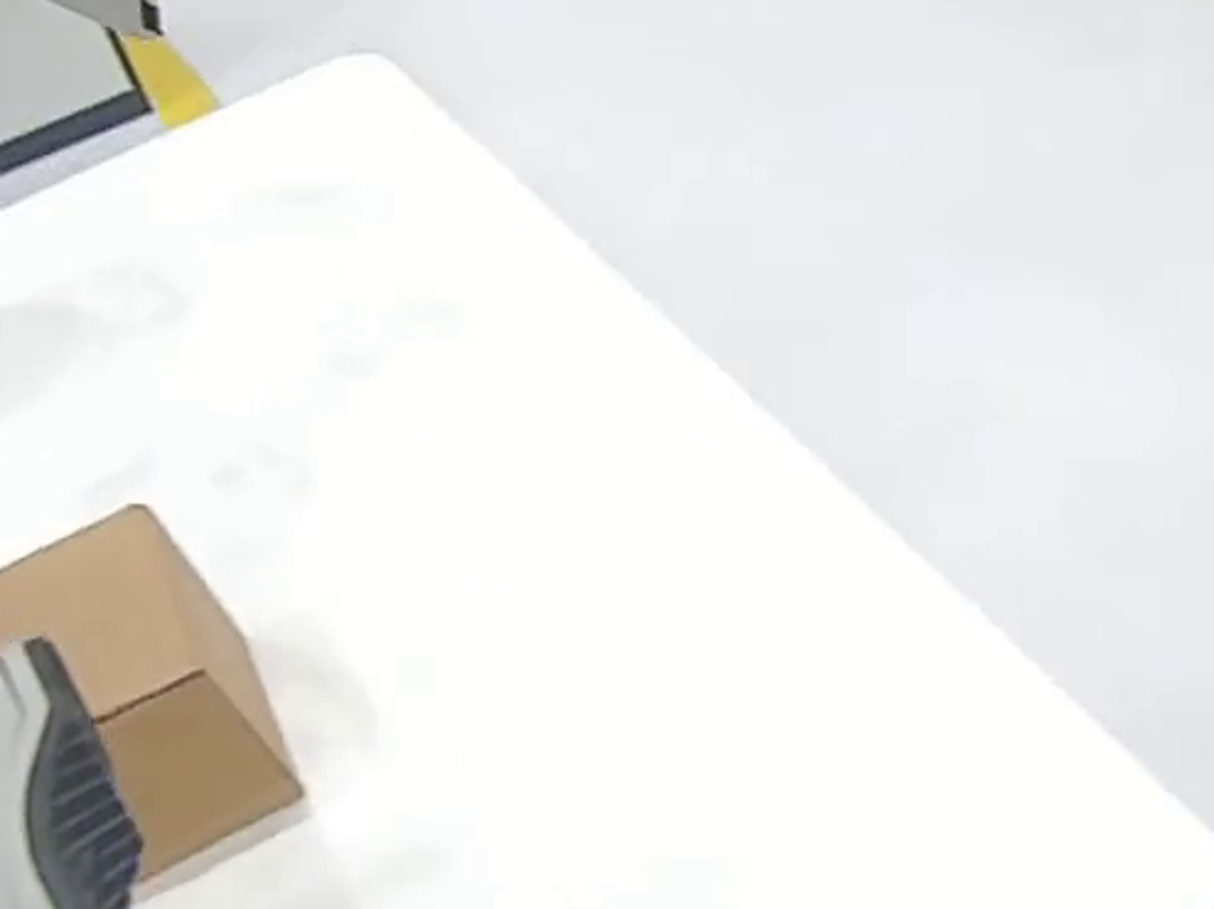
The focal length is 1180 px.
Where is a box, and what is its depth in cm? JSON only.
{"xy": [165, 674], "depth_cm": 34.9}
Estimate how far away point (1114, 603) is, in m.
1.162
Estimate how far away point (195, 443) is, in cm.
51.3
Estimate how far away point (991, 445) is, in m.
1.295
